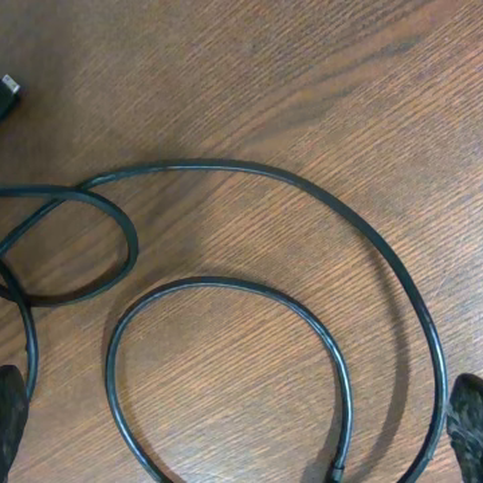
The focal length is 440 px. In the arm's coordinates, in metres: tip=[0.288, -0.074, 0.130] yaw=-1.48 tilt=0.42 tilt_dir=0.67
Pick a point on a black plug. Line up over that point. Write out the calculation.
Black plug: at (0, 99)
Spot straight below the gripper: (305, 286)
Offset right in the image: about -0.181 m
Offset up in the image: about 0.105 m
Image right, in the arm's axes = (cos(yaw), sin(yaw)) = (cos(-1.48), sin(-1.48)) = (0.091, -0.996)
Image up, in the arm's axes = (-sin(yaw), cos(yaw)) = (0.996, 0.091)
Move = offset right * image right + offset up * image up = -0.181 * (0.091, -0.996) + 0.105 * (0.996, 0.091) = (0.088, 0.190) m
Goal = tip + move = (0.288, -0.074) + (0.088, 0.190) = (0.376, 0.116) m
Distance to move = sqrt(0.088^2 + 0.190^2) = 0.209 m
Lined up before moving (within 0.02 m)? 0.209 >= 0.02, so no
